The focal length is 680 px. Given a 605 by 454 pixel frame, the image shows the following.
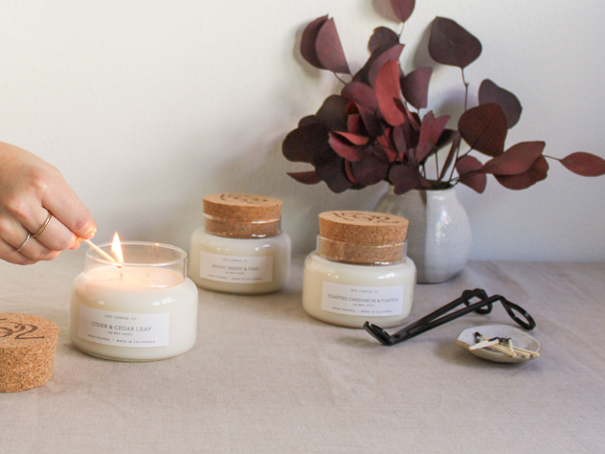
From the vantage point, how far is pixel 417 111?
122 centimetres

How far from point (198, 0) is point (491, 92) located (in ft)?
1.72

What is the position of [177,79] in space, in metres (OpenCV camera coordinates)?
(-0.22, -0.26, 1.17)

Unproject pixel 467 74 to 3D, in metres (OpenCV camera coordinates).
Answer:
(0.30, -0.28, 1.25)

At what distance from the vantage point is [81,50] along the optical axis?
113 cm

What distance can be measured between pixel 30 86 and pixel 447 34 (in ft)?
2.38

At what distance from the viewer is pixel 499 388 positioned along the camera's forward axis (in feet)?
2.45

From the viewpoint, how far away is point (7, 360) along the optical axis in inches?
24.6

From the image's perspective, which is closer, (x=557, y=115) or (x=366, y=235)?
(x=366, y=235)

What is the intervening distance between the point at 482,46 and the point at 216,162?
0.52 meters

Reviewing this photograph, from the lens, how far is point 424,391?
2.38ft

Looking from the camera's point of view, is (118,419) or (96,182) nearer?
(118,419)

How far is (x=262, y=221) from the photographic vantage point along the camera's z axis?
1.02 meters

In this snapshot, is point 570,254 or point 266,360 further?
point 570,254

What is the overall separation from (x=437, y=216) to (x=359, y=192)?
191mm

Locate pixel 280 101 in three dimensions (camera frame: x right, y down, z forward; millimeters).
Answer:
(-39, -226, 1215)

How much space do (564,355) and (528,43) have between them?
2.10 ft

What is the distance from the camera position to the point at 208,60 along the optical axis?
1174mm

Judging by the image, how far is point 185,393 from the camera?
2.21ft

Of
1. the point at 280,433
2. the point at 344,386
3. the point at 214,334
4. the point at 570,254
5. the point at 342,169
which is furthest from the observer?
the point at 570,254

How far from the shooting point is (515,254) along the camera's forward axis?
4.49 feet

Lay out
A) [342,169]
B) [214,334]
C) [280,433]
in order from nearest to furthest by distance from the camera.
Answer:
[280,433], [214,334], [342,169]

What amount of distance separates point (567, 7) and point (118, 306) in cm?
99
